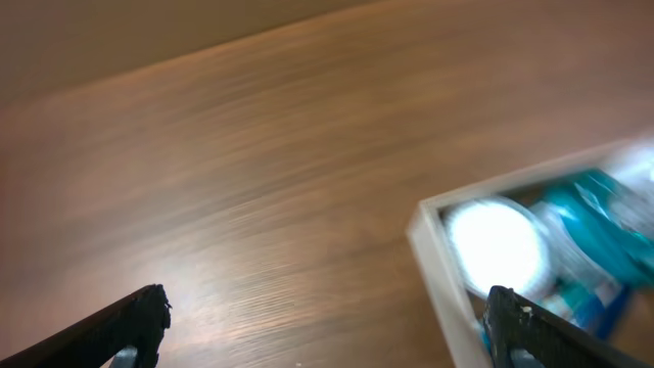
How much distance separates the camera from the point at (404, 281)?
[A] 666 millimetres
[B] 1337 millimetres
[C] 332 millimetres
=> C
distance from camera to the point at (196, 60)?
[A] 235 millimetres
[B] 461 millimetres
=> B
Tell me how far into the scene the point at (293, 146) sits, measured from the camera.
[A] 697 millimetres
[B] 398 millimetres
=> B
